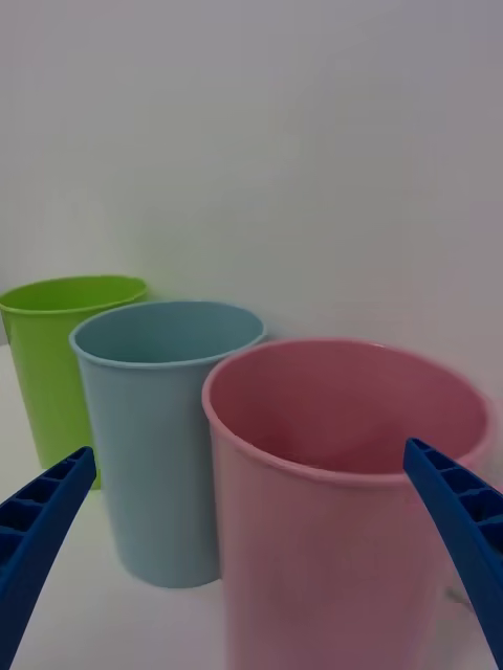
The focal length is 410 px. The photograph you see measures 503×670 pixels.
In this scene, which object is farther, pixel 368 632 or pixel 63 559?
pixel 63 559

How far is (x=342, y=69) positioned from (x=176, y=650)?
1.498 feet

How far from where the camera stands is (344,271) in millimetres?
343

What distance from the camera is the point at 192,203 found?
17.11 inches

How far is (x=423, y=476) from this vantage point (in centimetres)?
12.2

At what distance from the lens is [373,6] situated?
276 mm

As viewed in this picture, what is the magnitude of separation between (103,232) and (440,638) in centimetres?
56.8

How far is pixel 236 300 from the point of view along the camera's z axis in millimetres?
431

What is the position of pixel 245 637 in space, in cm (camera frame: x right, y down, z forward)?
(-0.1, 19.7, 26.8)

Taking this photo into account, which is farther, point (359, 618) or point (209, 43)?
point (209, 43)

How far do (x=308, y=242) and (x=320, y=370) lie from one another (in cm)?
11.3

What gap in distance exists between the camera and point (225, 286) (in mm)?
436

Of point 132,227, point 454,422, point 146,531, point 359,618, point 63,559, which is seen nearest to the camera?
point 359,618

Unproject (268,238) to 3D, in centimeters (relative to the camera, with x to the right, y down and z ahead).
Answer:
(2.0, -9.3, 38.4)

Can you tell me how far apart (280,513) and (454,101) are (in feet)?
0.891

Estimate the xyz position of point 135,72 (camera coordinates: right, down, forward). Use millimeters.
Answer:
(-120, -286, 439)

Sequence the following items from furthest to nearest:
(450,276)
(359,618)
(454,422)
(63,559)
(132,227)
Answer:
(132,227)
(63,559)
(450,276)
(454,422)
(359,618)

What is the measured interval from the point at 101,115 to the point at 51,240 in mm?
243

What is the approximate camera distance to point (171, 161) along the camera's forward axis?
439 millimetres

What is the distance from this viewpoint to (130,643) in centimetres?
31.8

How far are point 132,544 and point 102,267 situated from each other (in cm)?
37.7

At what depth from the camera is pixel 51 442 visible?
461 mm

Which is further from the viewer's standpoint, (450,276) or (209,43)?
(209,43)
